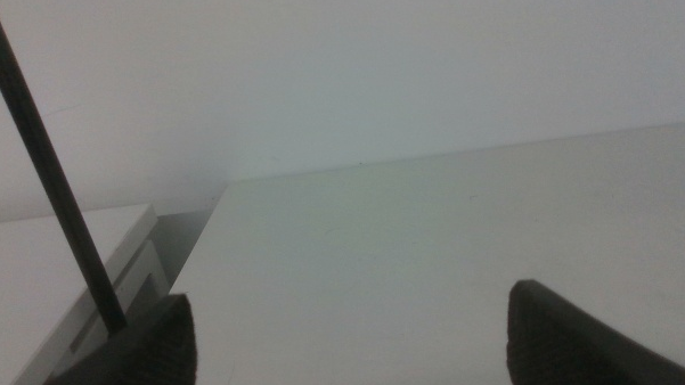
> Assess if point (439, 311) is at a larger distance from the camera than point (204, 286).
no
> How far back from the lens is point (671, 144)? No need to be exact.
approx. 55cm
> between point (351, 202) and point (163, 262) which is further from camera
point (163, 262)
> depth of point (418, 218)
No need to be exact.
approx. 50cm
